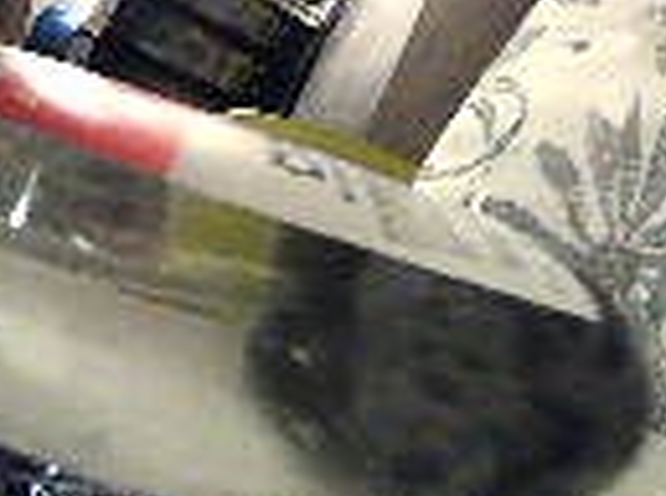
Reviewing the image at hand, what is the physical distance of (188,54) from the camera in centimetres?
319.6

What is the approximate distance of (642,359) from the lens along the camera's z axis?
6.5cm

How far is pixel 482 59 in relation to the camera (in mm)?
1482

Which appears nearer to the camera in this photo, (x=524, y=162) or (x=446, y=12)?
(x=524, y=162)

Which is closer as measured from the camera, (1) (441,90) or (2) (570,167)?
(2) (570,167)

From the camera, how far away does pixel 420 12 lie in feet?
6.948

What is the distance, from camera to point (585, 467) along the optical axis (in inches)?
2.74

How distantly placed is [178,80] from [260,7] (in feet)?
3.052

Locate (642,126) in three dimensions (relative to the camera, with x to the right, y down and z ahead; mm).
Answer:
(78, -35, 78)

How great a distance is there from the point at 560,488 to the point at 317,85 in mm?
3332

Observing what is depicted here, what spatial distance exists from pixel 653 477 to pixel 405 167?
25.18 inches

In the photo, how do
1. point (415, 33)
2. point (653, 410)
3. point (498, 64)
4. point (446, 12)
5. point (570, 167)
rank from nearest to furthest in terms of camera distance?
point (653, 410) → point (570, 167) → point (498, 64) → point (446, 12) → point (415, 33)

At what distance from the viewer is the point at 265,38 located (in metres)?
3.396

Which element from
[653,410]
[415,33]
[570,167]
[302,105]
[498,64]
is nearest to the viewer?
[653,410]

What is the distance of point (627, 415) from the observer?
6.5cm

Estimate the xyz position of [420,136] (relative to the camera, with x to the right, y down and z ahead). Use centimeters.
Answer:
(35.7, -48.6, 165.3)

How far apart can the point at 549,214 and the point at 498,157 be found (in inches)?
1.34

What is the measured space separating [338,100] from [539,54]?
8.454ft

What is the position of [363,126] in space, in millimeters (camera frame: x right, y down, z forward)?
(137, -632, 2049)

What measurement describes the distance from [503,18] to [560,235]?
1820mm

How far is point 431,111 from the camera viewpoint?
1657mm

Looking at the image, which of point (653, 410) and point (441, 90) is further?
point (441, 90)

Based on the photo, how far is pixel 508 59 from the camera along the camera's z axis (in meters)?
0.135
